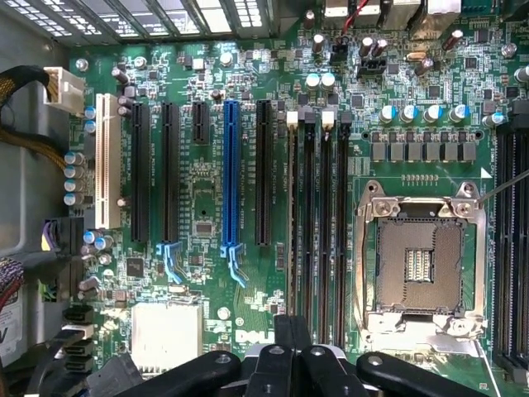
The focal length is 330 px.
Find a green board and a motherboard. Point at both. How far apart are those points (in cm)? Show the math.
Green board: at (270, 69), depth: about 20.8 cm
Motherboard: at (307, 173), depth: about 20.3 cm
Offset across the image: about 7.1 cm
Depth offset = 20.8 - 20.3 = 0.5 cm
Straight-line distance = sqrt(offset across the image^2 + depth offset^2) = sqrt(7.1^2 + 0.5^2) = 7.1 cm
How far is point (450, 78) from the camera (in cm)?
19.6
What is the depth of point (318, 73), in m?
0.205
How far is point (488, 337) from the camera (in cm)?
19.6
